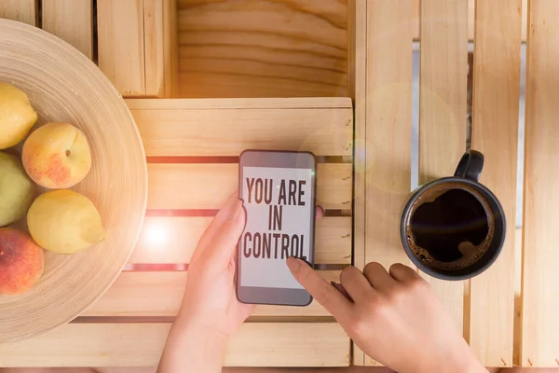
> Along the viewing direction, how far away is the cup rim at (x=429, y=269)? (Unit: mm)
587mm
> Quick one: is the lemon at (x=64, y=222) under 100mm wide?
Yes
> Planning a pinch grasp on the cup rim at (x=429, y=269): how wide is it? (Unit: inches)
3.8in
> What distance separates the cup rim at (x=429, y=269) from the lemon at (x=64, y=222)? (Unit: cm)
33.5cm
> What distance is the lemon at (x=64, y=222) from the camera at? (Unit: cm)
58.6cm
